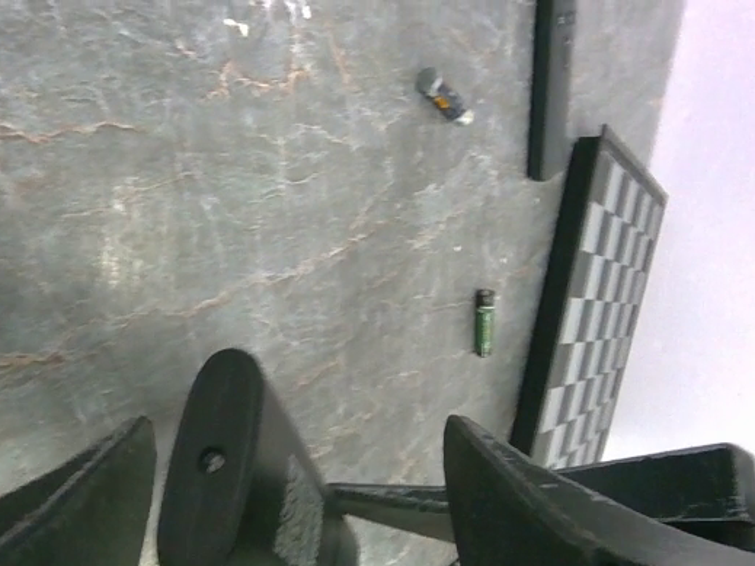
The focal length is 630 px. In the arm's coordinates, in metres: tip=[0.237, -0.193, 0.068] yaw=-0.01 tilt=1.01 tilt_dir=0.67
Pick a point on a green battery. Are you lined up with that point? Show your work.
Green battery: at (486, 297)
Spot straight below the gripper: (135, 373)
Error right in the image ≈ 0.247 m
Error up in the image ≈ -0.024 m (measured in the arm's xy plane; from this camera angle, the point appears above the landing spot)
Image right, in the arm's axes = (cos(yaw), sin(yaw)) = (cos(-0.01), sin(-0.01)) = (1.000, -0.010)
Image up, in the arm's axes = (-sin(yaw), cos(yaw)) = (0.010, 1.000)
Move = error right × image right + error up × image up = 0.247 × (1.000, -0.010) + (-0.024) × (0.010, 1.000) = (0.247, -0.026) m
New position = tip + move = (0.237, -0.193) + (0.247, -0.026) = (0.484, -0.219) m
Distance to move = √(0.247² + (-0.026)²) = 0.248 m
Lined up (within 0.02 m)? 0.248 ≥ 0.02, so no
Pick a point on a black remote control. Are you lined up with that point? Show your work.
Black remote control: at (554, 130)
Spot straight below the gripper: (135, 373)
Error right in the image ≈ 0.315 m
Error up in the image ≈ 0.071 m
Image right, in the arm's axes = (cos(yaw), sin(yaw)) = (cos(-0.01), sin(-0.01)) = (1.000, -0.010)
Image up, in the arm's axes = (-sin(yaw), cos(yaw)) = (0.010, 1.000)
Move = error right × image right + error up × image up = 0.315 × (1.000, -0.010) + 0.071 × (0.010, 1.000) = (0.316, 0.068) m
New position = tip + move = (0.237, -0.193) + (0.316, 0.068) = (0.553, -0.125) m
Distance to move = √(0.316² + 0.068²) = 0.323 m
Lined up (within 0.02 m)? 0.323 ≥ 0.02, so no
